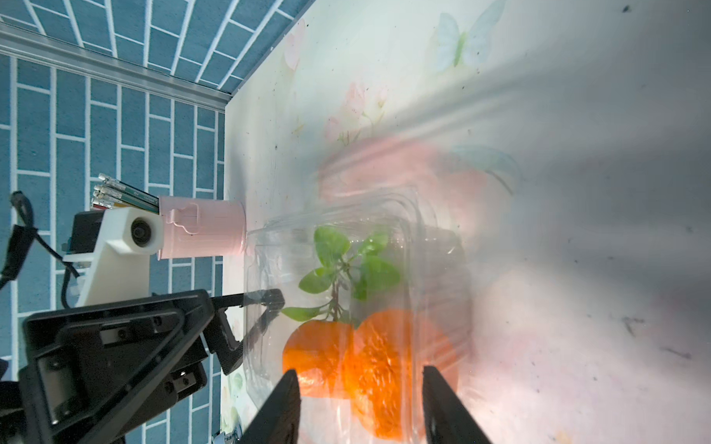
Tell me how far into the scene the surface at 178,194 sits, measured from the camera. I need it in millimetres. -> 550 millimetres
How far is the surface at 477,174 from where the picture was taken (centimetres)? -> 14.4 centimetres
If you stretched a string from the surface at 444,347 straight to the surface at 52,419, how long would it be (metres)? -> 0.186 metres
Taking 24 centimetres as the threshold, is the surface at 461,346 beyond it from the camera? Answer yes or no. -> No
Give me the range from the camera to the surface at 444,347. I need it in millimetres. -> 151 millimetres
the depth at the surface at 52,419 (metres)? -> 0.109 metres
